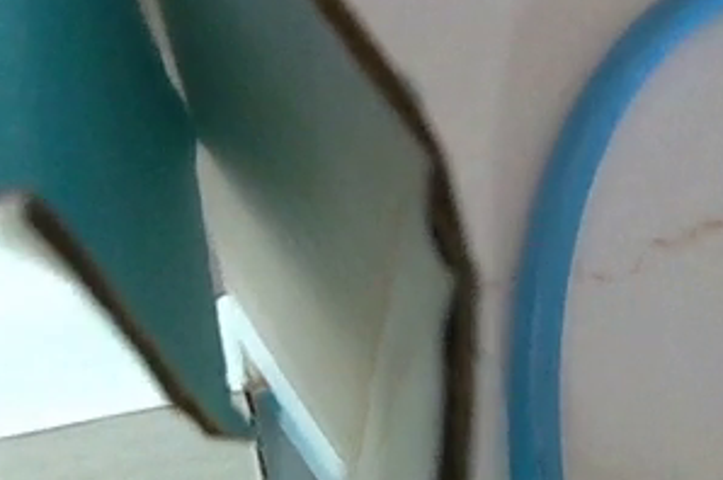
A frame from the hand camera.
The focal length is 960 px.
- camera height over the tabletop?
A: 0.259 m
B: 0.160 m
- B: 0.160 m
